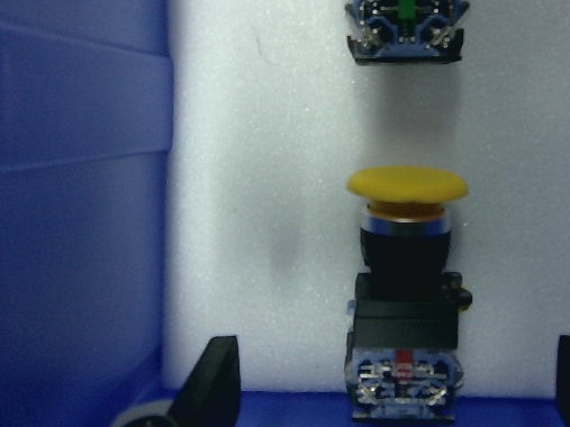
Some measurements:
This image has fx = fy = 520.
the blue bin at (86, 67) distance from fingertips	4.7 inches.
